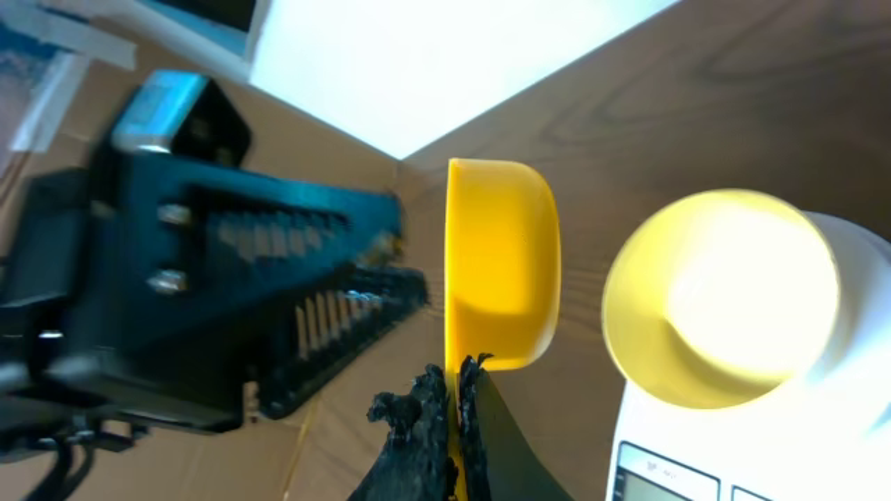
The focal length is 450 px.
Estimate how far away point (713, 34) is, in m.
0.394
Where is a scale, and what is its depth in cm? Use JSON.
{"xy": [797, 446], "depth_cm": 21.8}
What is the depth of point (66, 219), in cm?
12.0
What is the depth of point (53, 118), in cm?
75.2
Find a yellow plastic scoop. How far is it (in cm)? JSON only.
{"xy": [503, 224], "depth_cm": 11.4}
